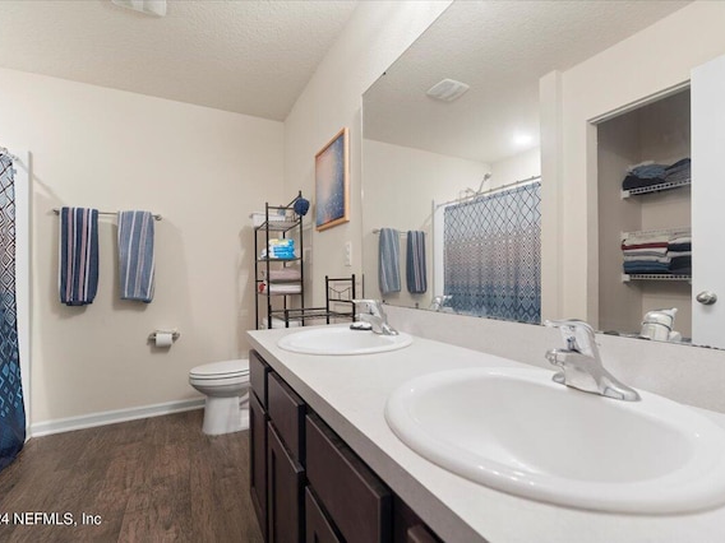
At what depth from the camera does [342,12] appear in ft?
5.80

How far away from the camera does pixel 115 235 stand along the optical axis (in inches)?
97.4

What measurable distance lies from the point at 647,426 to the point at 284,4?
210 centimetres

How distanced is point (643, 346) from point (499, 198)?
0.52 metres

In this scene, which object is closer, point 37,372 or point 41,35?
point 41,35

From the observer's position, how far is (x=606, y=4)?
739mm

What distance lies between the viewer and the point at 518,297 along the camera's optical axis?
932mm

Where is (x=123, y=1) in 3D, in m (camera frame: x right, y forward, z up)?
(-1.12, 1.66, 1.27)

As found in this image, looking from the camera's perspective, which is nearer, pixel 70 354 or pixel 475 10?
pixel 475 10

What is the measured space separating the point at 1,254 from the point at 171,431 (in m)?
1.40

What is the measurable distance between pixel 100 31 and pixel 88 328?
1805mm

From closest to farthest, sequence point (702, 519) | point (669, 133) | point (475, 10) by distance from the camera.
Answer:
point (702, 519), point (669, 133), point (475, 10)

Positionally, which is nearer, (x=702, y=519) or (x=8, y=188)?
(x=702, y=519)

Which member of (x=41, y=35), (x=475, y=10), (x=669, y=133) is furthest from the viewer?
(x=41, y=35)

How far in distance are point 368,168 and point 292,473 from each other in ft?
4.21

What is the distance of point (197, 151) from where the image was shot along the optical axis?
8.88 feet

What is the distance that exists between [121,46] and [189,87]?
46cm

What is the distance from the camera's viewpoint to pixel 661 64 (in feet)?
2.12

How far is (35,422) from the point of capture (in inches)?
89.2

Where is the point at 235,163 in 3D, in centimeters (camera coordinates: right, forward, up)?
(-102, 283, 87)

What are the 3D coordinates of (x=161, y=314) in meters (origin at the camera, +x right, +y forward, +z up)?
(-1.47, 2.59, -0.31)

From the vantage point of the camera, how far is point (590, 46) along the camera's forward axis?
77cm

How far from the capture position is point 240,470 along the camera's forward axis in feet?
5.94
